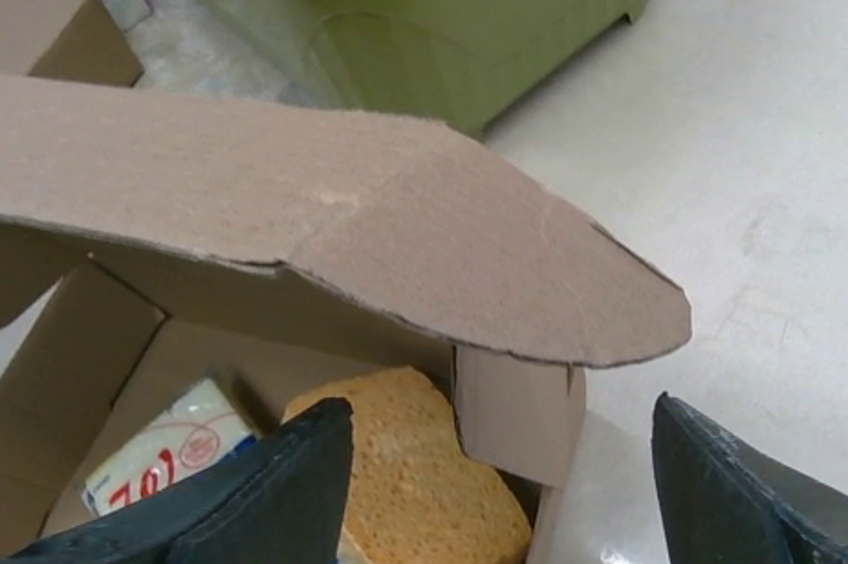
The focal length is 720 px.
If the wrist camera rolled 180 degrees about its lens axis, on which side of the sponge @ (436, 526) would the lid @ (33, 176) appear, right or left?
right
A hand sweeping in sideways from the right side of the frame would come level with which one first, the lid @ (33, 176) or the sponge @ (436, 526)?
the sponge
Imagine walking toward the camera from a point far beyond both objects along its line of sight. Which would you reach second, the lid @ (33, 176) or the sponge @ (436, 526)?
the lid
